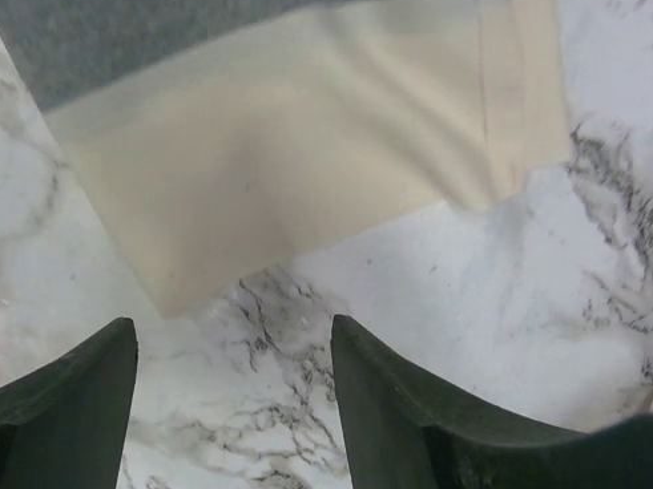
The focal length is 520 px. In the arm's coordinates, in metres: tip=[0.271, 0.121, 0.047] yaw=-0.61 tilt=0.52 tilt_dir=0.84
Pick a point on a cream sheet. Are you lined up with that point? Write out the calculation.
Cream sheet: pixel (317, 124)
Spot straight below the gripper: (229, 280)
Error right in the image ~ 0.029 m
Error up in the image ~ 0.052 m
Image right, in the arm's axes = (cos(yaw), sin(yaw)) = (cos(-0.61), sin(-0.61)) = (0.820, -0.573)
Image up, in the arm's axes = (-sin(yaw), cos(yaw)) = (0.573, 0.820)
Move = error right * image right + error up * image up = 0.029 * (0.820, -0.573) + 0.052 * (0.573, 0.820) = (0.054, 0.026) m
Goal = tip + move = (0.271, 0.121) + (0.054, 0.026) = (0.325, 0.147) m
Distance to move = sqrt(0.054**2 + 0.026**2) = 0.060 m
Lined up (within 0.02 m)? 0.060 >= 0.02, so no
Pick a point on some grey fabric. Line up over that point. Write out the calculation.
Grey fabric: pixel (85, 9)
Spot straight below the gripper: (229, 280)
Error right in the image ~ -0.038 m
Error up in the image ~ 0.086 m
Image right, in the arm's axes = (cos(yaw), sin(yaw)) = (cos(-0.61), sin(-0.61)) = (0.820, -0.573)
Image up, in the arm's axes = (-sin(yaw), cos(yaw)) = (0.573, 0.820)
Move = error right * image right + error up * image up = -0.038 * (0.820, -0.573) + 0.086 * (0.573, 0.820) = (0.018, 0.092) m
Goal = tip + move = (0.271, 0.121) + (0.018, 0.092) = (0.289, 0.213) m
Distance to move = sqrt(0.018**2 + 0.092**2) = 0.094 m
Lined up before moving (within 0.02 m)? 0.094 >= 0.02, so no
